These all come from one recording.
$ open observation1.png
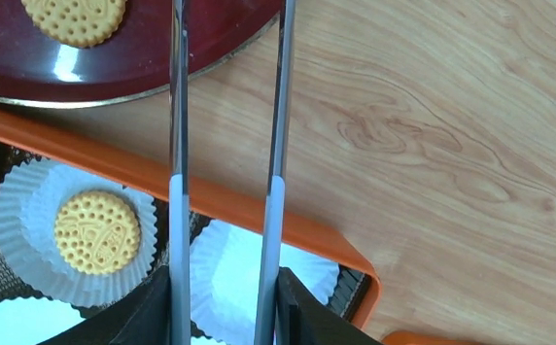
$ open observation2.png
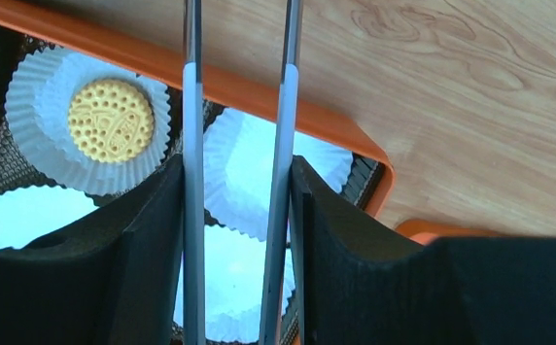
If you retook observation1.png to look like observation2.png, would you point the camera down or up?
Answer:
Down.
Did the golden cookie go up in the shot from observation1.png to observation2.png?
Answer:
Yes.
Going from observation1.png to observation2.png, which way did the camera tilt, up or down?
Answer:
Down.
